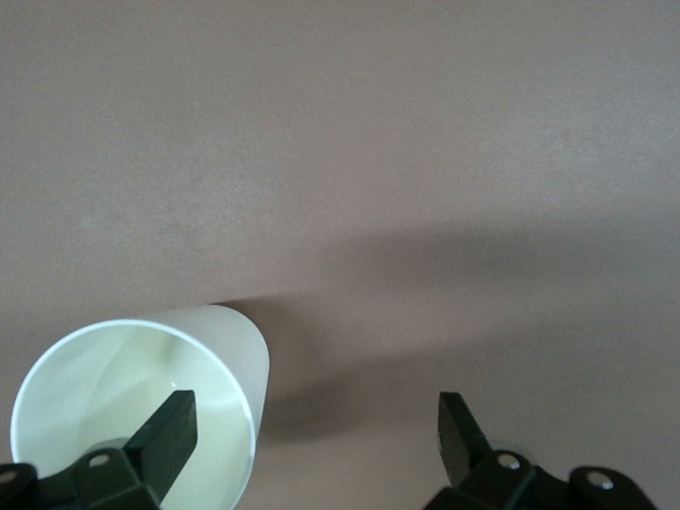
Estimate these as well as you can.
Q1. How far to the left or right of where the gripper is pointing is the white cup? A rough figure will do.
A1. 9 centimeters left.

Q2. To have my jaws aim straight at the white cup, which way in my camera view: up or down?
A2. Up.

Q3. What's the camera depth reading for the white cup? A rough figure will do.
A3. Approximately 16 centimeters.

